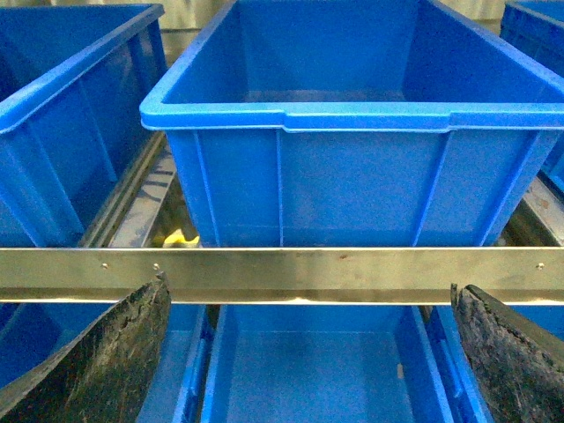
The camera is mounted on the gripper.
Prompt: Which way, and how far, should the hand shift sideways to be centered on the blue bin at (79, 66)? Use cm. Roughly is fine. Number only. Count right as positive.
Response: -23

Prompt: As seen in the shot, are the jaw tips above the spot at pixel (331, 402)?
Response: yes

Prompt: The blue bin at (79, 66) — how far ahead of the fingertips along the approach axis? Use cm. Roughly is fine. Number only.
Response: 33

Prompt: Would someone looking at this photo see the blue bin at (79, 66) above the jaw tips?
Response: yes

